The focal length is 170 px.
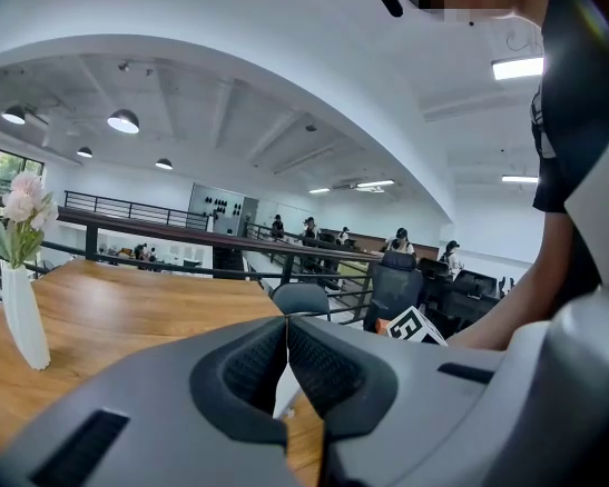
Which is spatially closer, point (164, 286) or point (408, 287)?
point (164, 286)

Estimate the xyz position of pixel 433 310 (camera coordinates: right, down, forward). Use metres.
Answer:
(1.464, 0.763, 1.612)

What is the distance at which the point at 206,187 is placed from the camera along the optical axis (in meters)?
5.684

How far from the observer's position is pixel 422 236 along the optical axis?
5.180m

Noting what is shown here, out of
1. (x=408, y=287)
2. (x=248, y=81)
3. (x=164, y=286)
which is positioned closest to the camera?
(x=164, y=286)

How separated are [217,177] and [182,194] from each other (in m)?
1.621

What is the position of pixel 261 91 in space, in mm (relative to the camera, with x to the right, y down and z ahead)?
(-889, -3380, 2833)

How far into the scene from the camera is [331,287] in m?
3.400

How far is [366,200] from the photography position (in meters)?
6.527

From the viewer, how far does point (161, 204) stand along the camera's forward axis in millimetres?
5154

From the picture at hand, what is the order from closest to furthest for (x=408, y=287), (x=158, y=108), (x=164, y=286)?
(x=164, y=286)
(x=408, y=287)
(x=158, y=108)

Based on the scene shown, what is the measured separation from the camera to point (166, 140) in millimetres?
4430

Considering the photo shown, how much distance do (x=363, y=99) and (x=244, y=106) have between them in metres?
3.440

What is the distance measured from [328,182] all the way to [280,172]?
2.103 metres

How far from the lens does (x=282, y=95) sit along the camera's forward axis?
3.868ft

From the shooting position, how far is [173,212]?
214.58 inches

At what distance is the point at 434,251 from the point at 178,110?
353.39 inches

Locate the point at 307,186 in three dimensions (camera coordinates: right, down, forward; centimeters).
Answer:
(17.3, -255.1, 721.7)

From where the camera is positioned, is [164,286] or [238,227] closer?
[164,286]

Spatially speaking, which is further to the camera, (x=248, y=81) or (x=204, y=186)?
(x=204, y=186)

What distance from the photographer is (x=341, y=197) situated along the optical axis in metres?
7.080

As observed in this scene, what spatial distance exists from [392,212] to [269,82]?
6.076 metres

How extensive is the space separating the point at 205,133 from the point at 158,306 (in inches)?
257.99
